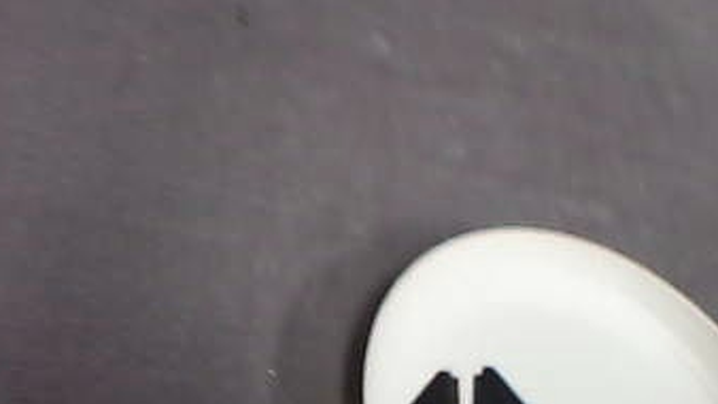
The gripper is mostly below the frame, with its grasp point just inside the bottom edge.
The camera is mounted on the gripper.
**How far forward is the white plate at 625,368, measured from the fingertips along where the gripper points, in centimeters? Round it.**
27 cm forward.

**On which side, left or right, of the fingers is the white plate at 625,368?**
Going by the photo, right.

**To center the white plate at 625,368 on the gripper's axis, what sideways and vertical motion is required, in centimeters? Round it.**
Move the gripper 7 cm right and 17 cm down.

